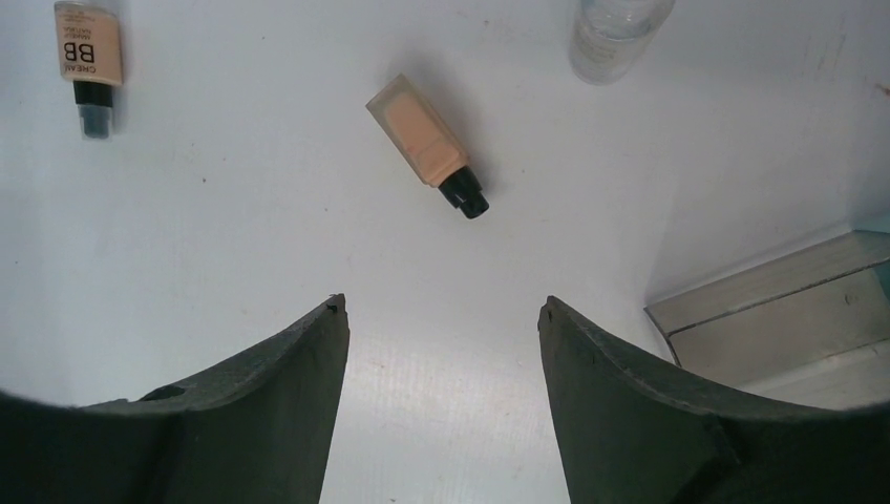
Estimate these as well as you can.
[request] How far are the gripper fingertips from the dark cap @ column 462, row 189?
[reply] 14.8 cm
